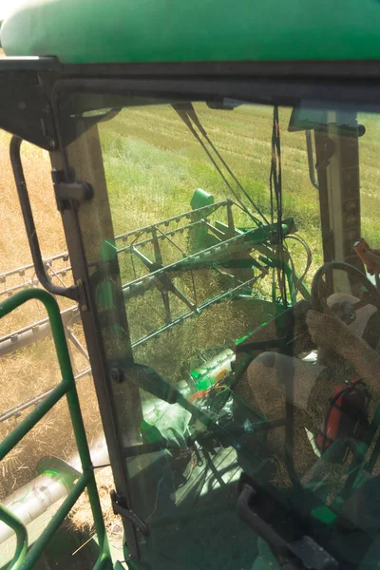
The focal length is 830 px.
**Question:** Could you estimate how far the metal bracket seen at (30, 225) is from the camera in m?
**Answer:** 2.32

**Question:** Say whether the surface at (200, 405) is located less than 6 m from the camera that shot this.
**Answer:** yes

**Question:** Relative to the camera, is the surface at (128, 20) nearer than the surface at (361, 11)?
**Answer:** no

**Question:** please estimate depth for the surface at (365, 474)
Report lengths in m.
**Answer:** 1.93

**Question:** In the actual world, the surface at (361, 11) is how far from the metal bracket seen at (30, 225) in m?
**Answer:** 1.14

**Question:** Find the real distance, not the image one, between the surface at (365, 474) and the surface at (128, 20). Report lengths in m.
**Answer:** 1.15

